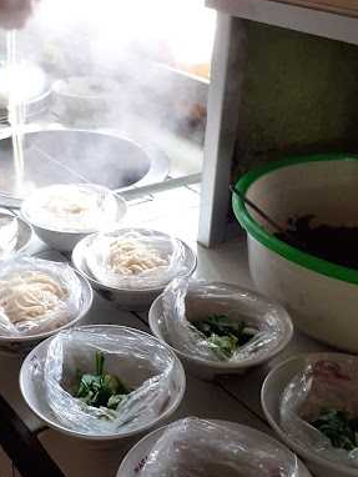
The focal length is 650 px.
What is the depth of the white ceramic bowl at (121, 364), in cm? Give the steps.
Opposite edges: (18, 383), (185, 383)
Real span ≈ 21.7 cm
Apparent span = 185 − 18 = 167 px
Depth = focal length × real span / apparent span = 650 × 21.7 / 167 = 84.5 cm
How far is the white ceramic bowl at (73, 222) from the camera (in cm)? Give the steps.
Opposite edges: (20, 212), (125, 212)
Real span ≈ 19.8 cm
Apparent span = 125 − 20 = 105 px
Depth = focal length × real span / apparent span = 650 × 19.8 / 105 = 122.6 cm
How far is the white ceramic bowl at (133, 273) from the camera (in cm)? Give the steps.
Opposite edges: (71, 263), (196, 263)
Real span ≈ 20.8 cm
Apparent span = 196 − 71 = 125 px
Depth = focal length × real span / apparent span = 650 × 20.8 / 125 = 108.2 cm
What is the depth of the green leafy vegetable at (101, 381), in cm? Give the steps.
Opposite edges: (105, 357), (74, 395)
Real span ≈ 6.6 cm
Apparent span = √((105 − 74)² + (395 − 357)²) = 49 px
Depth = focal length × real span / apparent span = 650 × 6.6 / 49 = 87.6 cm
